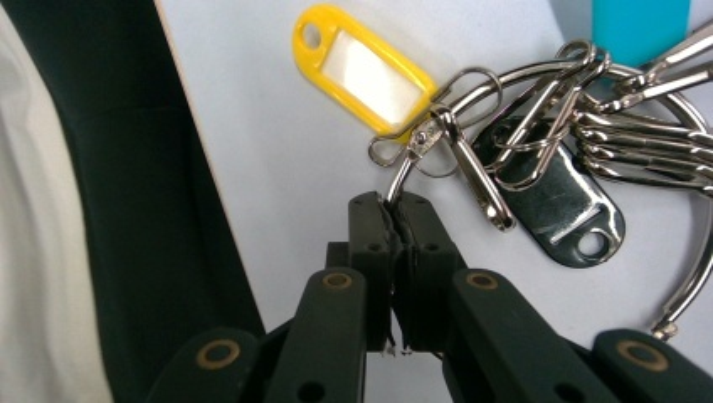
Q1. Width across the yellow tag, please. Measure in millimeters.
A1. 20 millimeters

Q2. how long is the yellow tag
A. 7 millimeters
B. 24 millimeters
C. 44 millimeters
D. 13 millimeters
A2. C

